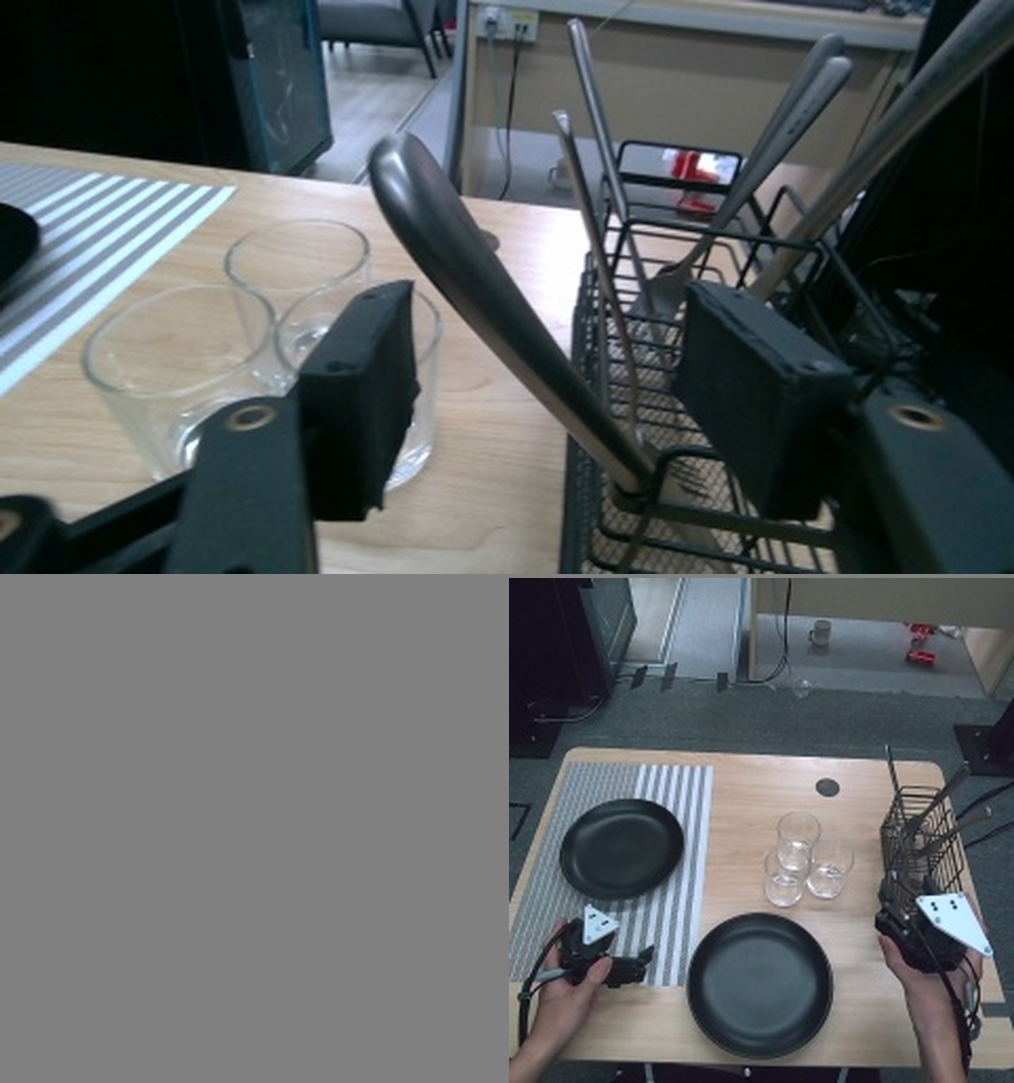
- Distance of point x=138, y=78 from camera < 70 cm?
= No.
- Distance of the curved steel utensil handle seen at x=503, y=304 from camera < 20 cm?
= Yes.
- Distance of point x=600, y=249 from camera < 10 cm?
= No.
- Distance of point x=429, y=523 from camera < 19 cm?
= No.
